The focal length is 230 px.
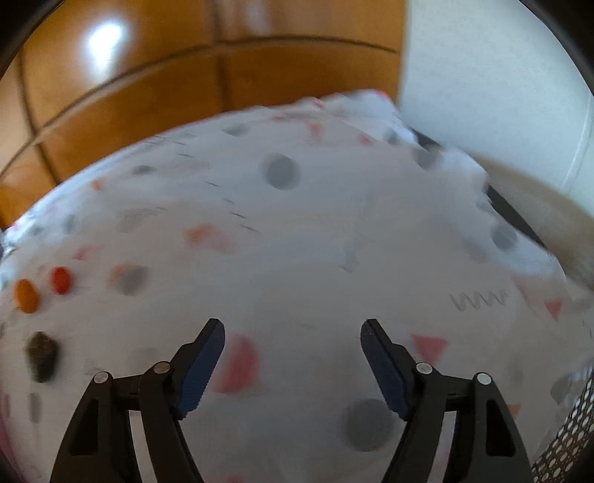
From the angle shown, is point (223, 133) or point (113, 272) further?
point (223, 133)

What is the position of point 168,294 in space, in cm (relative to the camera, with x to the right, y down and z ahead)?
(-8.9, 2.6, 14.7)

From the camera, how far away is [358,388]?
107 millimetres

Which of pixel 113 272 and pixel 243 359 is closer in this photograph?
pixel 243 359

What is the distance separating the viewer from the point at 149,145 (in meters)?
0.292

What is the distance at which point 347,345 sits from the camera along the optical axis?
0.124 m

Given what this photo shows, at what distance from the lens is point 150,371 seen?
6.4 cm

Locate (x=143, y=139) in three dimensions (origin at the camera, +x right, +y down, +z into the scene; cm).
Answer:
(-25.9, -20.8, 29.7)

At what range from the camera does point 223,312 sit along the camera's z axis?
13.9 centimetres

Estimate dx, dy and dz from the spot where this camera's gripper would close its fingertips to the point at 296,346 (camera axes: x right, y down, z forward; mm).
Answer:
(1, 14, -5)

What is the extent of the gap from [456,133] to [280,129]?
0.348 m

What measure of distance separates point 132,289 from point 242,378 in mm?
114

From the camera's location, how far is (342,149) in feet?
0.582

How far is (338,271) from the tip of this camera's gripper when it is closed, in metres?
0.050

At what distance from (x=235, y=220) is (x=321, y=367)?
13.8 centimetres

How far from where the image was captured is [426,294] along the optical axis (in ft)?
0.464

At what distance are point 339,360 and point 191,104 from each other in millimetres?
412

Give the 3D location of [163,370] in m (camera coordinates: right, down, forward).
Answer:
(-0.046, 0.040, 0.066)

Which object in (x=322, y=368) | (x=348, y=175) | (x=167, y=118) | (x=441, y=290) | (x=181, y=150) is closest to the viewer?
(x=322, y=368)

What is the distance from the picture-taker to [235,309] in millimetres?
140

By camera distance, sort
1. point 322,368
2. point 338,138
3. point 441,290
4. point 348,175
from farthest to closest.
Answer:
point 338,138, point 348,175, point 441,290, point 322,368

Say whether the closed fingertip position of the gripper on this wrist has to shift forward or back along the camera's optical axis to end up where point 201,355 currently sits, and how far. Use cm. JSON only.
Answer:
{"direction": "back", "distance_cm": 4.9}

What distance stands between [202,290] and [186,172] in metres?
0.134

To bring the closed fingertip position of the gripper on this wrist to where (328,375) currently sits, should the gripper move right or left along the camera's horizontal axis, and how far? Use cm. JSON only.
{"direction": "right", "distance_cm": 1.9}

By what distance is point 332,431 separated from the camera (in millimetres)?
93

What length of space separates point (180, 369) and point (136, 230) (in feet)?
0.612
